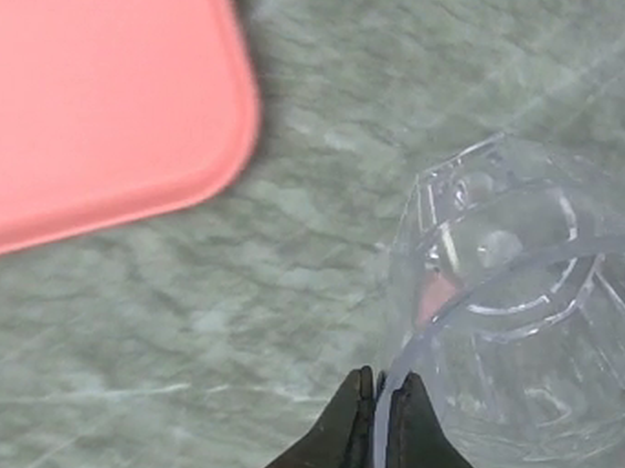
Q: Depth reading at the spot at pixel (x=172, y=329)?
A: approx. 0.281 m
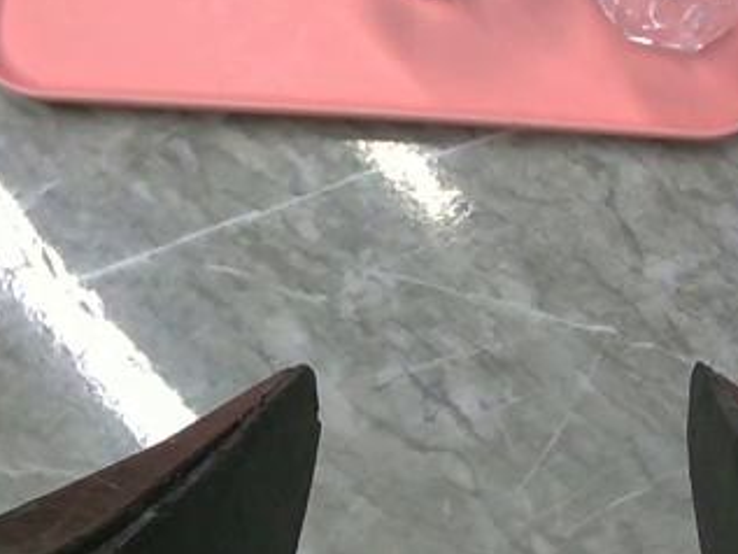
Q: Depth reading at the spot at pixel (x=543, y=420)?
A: approx. 0.325 m
